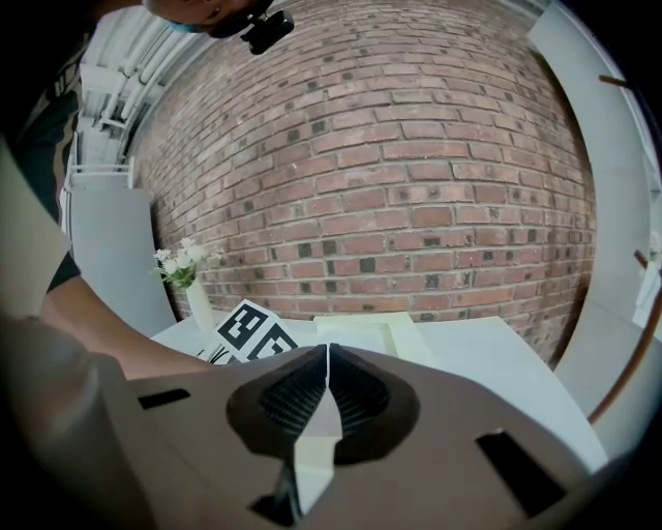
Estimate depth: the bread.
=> I don't see the bread anywhere in the frame.
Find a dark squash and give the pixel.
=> This photo doesn't show any dark squash.
Give me the range from the camera to point <373, 137>.
=> 0.327 m.
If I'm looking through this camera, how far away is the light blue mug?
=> There isn't a light blue mug in this view.
What is the depth value of point <359, 187>?
=> Around 0.372 m.
Locate a vase and estimate the distance from the camera (meters).
=> <201, 307>, 0.431 m
